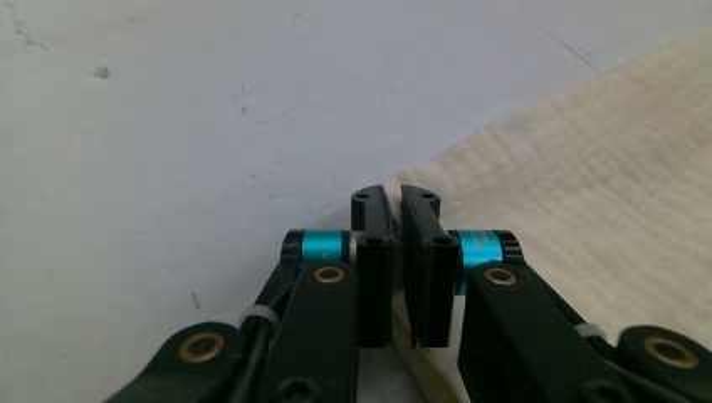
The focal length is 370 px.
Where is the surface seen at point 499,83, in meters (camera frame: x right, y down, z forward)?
(0.062, -0.051, 0.157)

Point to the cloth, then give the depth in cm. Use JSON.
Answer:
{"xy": [605, 193], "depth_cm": 11.8}

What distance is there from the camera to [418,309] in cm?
7.9

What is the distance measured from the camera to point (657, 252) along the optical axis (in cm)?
11.9

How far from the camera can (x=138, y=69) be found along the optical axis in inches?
5.70

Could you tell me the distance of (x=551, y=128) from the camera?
0.132 meters

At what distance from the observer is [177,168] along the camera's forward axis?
12.3 centimetres

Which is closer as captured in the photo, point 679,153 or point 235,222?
point 235,222

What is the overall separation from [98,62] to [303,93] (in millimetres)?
83

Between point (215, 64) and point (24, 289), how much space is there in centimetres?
10.0

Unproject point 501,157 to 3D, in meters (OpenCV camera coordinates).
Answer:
(0.047, -0.014, 0.118)

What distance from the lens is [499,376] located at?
0.062m

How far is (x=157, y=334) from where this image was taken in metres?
0.097

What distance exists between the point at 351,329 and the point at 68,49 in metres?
0.170

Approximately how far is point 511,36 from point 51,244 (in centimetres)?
20.0

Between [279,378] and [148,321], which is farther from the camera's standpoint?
[148,321]

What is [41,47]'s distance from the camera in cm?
14.7

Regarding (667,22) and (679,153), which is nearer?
(679,153)
